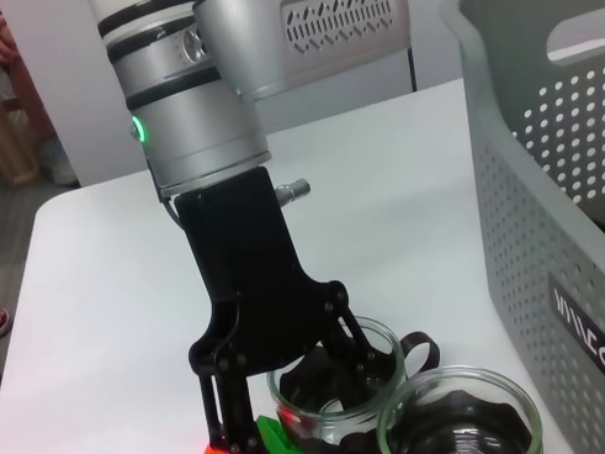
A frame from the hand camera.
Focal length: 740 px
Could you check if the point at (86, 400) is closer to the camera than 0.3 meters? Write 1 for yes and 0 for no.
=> 0
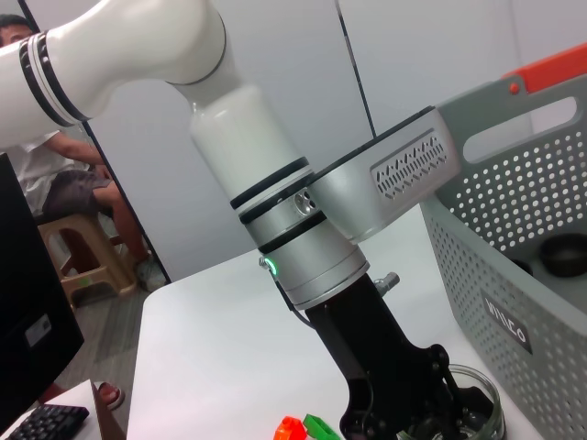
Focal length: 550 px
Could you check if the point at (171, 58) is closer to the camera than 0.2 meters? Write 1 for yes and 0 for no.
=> 0
